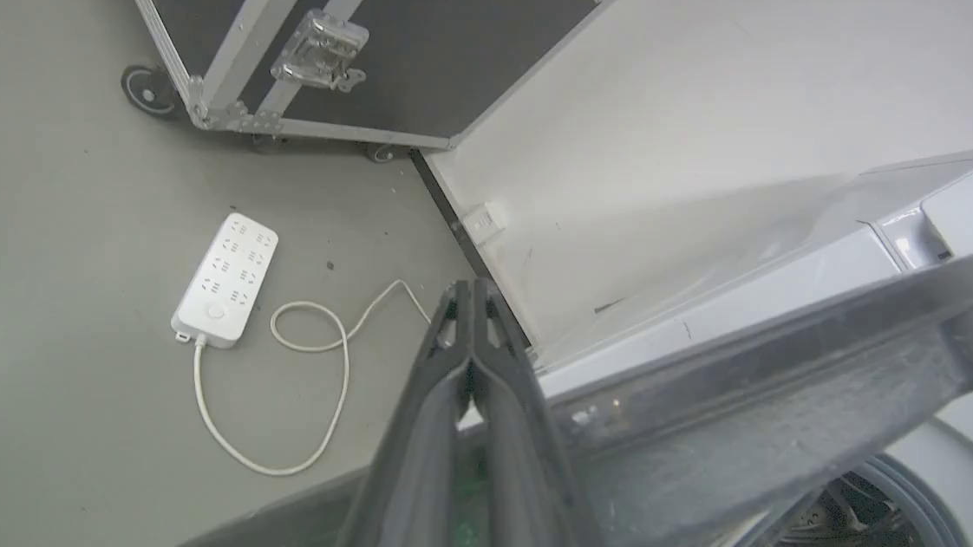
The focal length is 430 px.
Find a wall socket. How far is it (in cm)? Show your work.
Location: (219, 299)
Edge pixels: (197, 270), (255, 300)
Size in the image = √((255 − 197)² + (300 − 270)²) = 65 px
Real size ≈ 9.9 cm
Distance = focal length × real size ÷ size in the image = 430 × 9.9 ÷ 65 = 65.5 cm
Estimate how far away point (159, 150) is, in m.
0.753
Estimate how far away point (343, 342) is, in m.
0.808
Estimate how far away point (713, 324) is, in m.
0.521
